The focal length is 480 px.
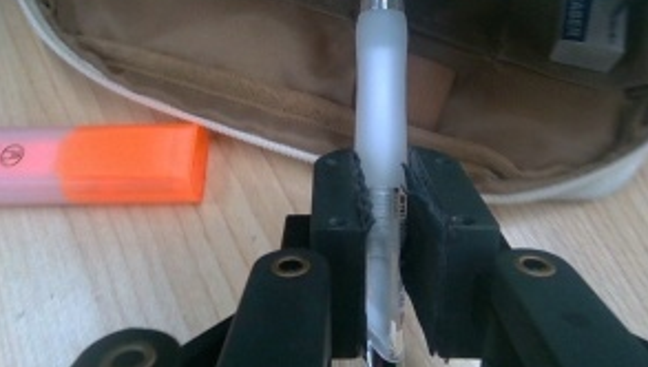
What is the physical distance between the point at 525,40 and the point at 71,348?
16.4 centimetres

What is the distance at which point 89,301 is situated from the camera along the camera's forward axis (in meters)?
0.142

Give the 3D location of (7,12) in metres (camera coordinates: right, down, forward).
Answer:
(-0.120, -0.065, 0.183)

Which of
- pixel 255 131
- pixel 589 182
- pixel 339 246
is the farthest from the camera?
pixel 255 131

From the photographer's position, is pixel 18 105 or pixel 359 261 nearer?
pixel 359 261

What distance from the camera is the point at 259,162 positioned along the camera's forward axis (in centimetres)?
15.1

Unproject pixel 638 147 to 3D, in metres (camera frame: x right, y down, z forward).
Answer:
(0.086, -0.010, 0.127)

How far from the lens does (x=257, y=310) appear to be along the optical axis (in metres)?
0.058

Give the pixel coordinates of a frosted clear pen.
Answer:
(381,71)

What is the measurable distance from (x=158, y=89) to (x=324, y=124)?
56 millimetres

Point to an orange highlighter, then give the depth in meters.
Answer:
(36, 164), 0.139 meters

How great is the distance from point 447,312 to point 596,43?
4.37 inches

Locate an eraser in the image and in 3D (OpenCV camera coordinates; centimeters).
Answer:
(591, 14), at (8.1, -5.1, 14.0)

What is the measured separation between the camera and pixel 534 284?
0.062 m

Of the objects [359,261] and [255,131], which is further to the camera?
[255,131]

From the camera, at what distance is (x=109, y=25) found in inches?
6.65

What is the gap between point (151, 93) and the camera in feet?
0.514

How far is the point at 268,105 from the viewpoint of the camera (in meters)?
0.153

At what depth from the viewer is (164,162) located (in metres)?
0.137

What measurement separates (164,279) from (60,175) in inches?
1.64
